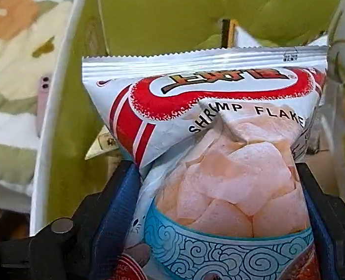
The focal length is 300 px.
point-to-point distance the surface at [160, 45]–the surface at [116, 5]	0.061 meters.
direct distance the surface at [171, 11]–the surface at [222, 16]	0.049 meters.
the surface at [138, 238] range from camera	0.089 meters.
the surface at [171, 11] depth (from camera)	0.259 meters.
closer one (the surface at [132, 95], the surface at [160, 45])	The surface at [132, 95].
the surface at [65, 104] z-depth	0.180 meters.
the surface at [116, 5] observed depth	0.247 meters.
